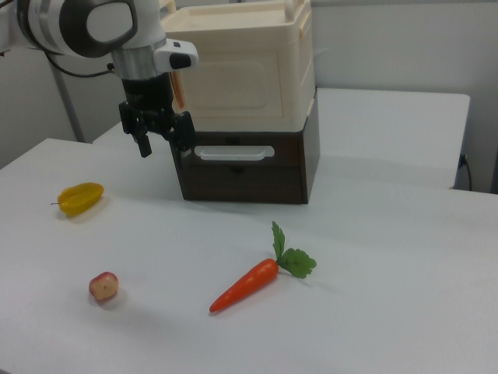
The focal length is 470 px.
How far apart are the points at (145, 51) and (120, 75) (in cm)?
6.2
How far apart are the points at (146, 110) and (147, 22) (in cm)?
13.4
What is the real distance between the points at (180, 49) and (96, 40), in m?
0.144
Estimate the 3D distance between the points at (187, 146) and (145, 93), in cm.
10.7
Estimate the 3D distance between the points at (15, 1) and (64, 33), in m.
0.108
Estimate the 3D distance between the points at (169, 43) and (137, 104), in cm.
10.8
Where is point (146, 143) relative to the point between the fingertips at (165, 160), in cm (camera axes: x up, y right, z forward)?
3.2, -3.6, 1.2
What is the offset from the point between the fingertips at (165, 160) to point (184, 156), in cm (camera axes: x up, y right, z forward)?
0.5, 4.0, -4.8
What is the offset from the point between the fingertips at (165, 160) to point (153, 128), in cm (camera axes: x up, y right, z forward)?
5.3, -1.1, -4.9
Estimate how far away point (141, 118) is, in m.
0.790
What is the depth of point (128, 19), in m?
0.638
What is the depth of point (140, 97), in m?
0.739
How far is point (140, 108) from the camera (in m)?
0.751
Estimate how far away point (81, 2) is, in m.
0.589
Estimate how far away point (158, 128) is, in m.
0.780
